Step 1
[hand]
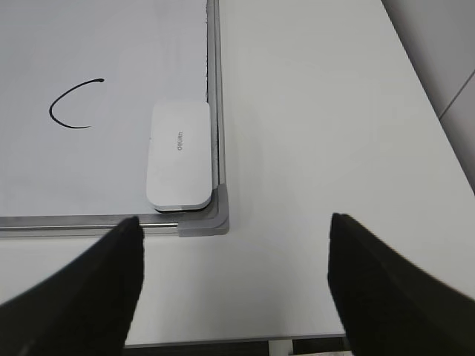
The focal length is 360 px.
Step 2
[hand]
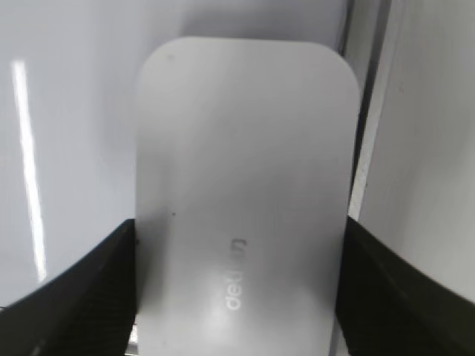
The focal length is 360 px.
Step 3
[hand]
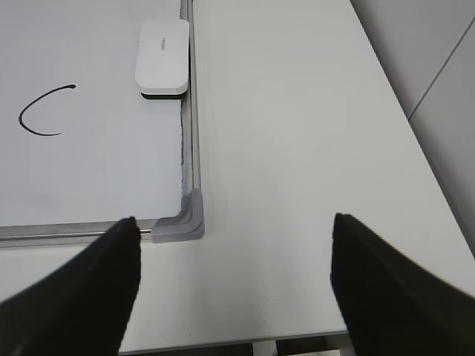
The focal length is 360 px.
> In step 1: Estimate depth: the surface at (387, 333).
Estimated at 3.2 inches.
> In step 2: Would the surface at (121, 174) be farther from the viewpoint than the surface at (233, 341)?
Yes.
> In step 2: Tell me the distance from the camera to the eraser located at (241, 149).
The camera is 4.1 inches from the eraser located at (241, 149).
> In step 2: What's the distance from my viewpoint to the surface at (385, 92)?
Somewhere near 6.1 inches.
